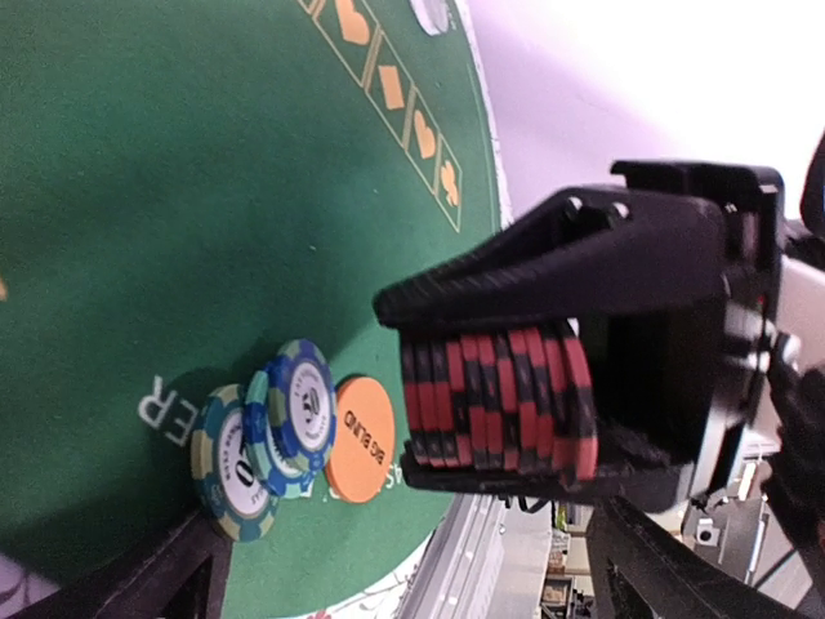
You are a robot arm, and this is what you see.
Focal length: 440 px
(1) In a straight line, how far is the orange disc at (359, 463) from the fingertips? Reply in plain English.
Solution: Distance from the claw tips to the orange disc at (359, 463) is estimated at 67 millimetres.
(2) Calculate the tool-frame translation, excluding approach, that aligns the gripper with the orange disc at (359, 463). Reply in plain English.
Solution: In the gripper frame, pointing the fingers straight at the orange disc at (359, 463) calls for a shift of 19 millimetres left and 35 millimetres down.
